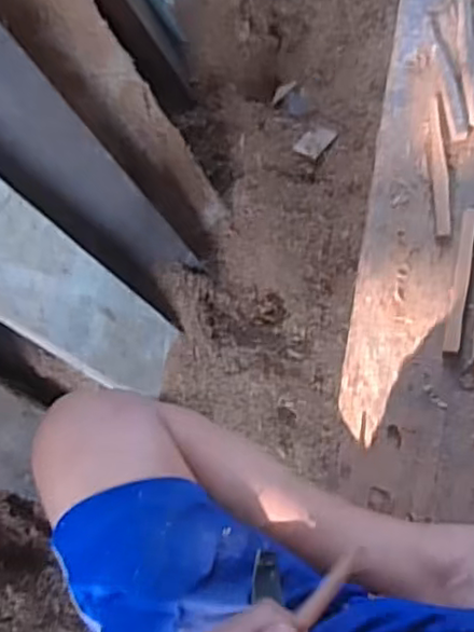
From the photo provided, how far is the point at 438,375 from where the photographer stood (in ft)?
2.115

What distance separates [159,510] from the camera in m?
0.547

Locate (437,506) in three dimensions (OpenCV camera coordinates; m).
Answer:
(0.182, 0.173, 0.614)

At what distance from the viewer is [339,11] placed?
1325 millimetres

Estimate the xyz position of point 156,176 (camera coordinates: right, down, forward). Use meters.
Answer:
(-0.118, -0.202, 1.090)

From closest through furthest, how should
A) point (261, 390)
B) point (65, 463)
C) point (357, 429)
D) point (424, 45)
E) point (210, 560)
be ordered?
point (210, 560)
point (65, 463)
point (357, 429)
point (424, 45)
point (261, 390)

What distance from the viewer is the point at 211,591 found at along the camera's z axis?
1.713ft

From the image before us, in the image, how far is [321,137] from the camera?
124.7 cm

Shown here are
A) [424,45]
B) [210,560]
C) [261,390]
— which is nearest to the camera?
[210,560]

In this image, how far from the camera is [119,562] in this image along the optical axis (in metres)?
0.542

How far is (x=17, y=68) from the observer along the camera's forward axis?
0.806 meters

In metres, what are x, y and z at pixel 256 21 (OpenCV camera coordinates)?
(0.037, -0.497, 1.276)

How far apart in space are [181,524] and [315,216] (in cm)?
73.8

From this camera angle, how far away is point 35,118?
33.57 inches

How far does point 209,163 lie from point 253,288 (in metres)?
0.240

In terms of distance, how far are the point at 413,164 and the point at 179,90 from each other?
24.50 inches

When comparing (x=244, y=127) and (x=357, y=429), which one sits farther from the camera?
(x=244, y=127)

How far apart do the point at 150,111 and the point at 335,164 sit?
0.355 meters

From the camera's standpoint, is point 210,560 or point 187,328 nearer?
point 210,560

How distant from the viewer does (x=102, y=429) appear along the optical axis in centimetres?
59.2

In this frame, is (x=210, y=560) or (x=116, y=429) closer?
(x=210, y=560)

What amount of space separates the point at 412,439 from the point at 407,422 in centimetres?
1.7

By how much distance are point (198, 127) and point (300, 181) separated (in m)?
0.194
